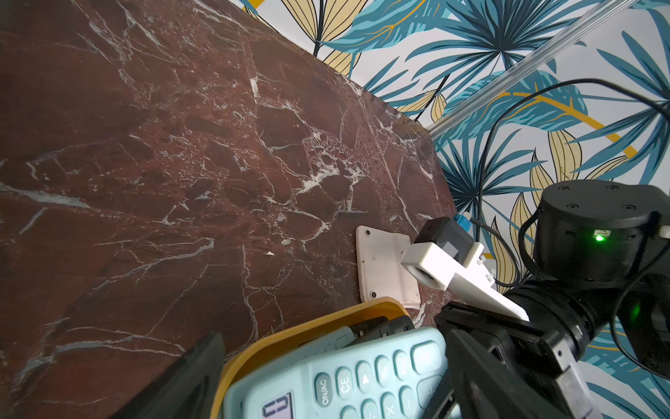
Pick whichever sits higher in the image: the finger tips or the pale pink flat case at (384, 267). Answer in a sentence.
In the image, the pale pink flat case at (384, 267) appears higher than the finger tips.
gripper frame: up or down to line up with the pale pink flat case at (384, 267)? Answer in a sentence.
It's down in the gripper's frame.
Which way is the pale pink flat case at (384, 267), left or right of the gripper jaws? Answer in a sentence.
Pretty sure it's right.
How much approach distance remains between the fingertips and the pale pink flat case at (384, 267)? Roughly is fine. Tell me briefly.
Roughly 236mm ahead of the tips.
